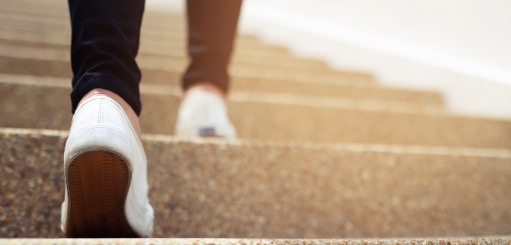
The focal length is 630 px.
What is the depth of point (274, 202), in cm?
99.4
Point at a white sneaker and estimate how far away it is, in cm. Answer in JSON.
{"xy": [106, 174], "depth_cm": 68.3}
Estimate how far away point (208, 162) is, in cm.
99.7
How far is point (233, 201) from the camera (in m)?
0.973
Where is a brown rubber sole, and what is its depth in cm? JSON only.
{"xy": [98, 196], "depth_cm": 70.5}
